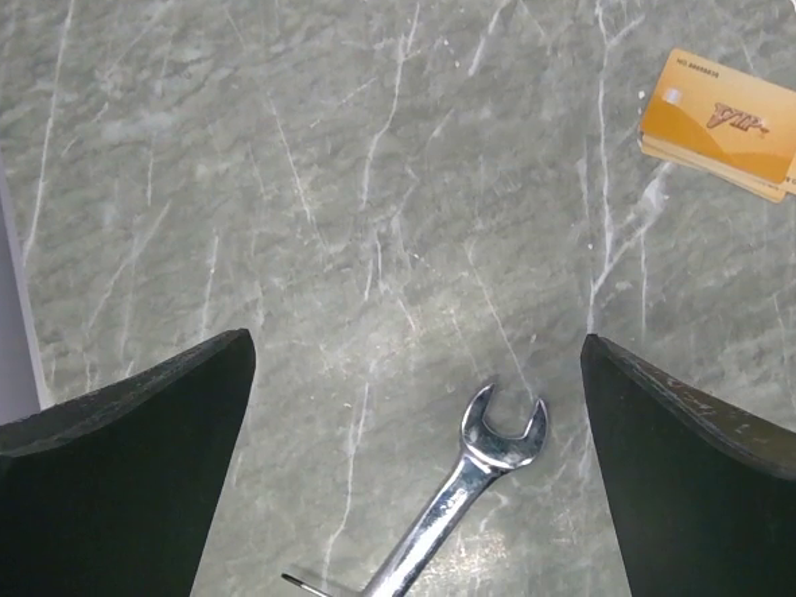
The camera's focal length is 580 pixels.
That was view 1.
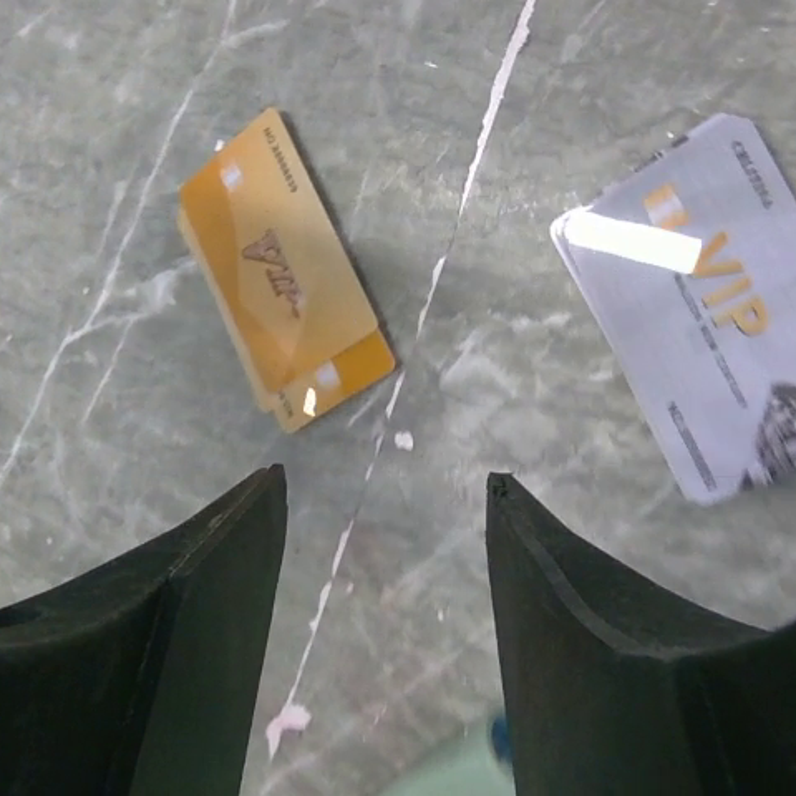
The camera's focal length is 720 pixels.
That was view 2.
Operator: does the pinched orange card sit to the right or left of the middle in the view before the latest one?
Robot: Right
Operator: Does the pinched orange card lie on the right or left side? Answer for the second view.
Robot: Left
